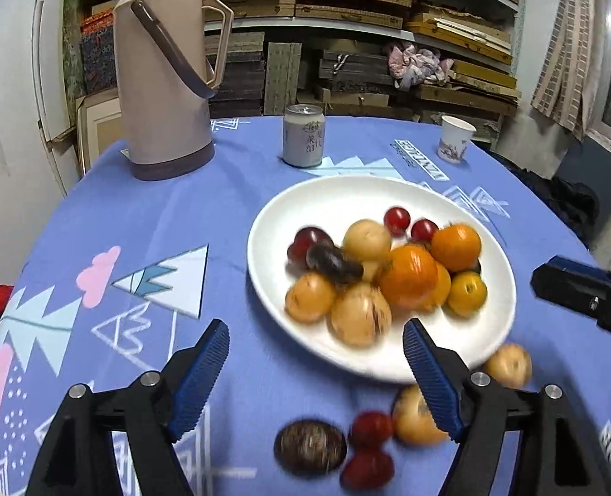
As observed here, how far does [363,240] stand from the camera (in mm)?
241

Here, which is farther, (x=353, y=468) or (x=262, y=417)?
(x=262, y=417)

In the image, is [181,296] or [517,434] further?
[181,296]

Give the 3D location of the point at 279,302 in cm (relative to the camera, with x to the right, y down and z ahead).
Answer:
(-2.0, 4.0, 20.5)

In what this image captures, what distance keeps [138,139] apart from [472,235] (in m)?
0.463

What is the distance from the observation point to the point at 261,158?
1.457 feet

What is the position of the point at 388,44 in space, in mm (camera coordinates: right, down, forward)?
(426, -1084, 1143)

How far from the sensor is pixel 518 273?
0.879 feet

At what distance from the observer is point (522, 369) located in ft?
0.503

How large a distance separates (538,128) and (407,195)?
1.604 m

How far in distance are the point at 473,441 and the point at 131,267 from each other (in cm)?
31.1

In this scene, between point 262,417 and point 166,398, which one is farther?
point 262,417

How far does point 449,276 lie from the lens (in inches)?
8.40

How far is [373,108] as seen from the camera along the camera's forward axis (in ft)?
4.282

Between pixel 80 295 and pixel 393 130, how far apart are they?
0.672m

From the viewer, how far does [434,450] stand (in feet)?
0.458

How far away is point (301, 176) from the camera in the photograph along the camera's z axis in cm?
40.7
